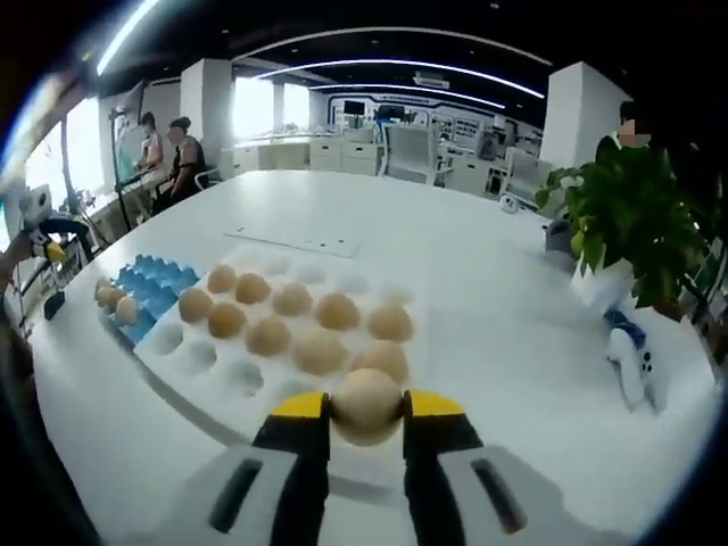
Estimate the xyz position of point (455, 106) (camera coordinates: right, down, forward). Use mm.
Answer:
(2673, -5250, 5455)

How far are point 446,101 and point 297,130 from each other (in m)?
4.403

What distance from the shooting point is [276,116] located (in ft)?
15.865

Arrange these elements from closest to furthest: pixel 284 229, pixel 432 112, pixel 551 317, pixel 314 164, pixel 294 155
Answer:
1. pixel 551 317
2. pixel 284 229
3. pixel 314 164
4. pixel 294 155
5. pixel 432 112

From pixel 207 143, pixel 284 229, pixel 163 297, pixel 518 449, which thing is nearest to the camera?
pixel 518 449

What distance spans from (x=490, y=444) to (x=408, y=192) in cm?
70.1

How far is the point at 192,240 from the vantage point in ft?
1.341

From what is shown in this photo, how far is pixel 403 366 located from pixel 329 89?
8125mm

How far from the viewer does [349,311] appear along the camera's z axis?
21.9 centimetres

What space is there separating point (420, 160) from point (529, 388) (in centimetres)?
181.7

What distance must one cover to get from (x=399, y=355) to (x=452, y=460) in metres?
0.119

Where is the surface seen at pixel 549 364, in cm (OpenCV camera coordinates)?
(22.7, 10.6, 21.9)

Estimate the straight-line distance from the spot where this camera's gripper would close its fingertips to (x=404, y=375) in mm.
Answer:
52

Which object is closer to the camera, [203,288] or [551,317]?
[203,288]

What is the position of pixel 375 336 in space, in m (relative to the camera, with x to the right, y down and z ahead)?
(0.008, 0.050, 0.210)

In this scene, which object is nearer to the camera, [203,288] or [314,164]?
[203,288]

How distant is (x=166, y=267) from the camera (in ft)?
0.912

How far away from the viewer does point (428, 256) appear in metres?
0.399

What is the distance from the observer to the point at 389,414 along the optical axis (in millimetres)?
95

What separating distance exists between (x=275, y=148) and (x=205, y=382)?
346.0 centimetres

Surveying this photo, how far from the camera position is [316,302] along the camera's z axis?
0.236 meters

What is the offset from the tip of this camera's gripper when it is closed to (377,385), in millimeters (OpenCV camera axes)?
(-7, -6, -23)

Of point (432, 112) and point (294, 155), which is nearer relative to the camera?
point (294, 155)

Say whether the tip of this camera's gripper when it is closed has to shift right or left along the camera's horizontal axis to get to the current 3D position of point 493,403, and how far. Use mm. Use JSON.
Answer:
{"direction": "right", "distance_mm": 112}

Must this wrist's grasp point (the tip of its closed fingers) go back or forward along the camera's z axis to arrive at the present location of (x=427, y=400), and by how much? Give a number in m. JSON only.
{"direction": "back", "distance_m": 0.034}

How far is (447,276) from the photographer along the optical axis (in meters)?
0.353

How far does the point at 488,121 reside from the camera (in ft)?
17.783
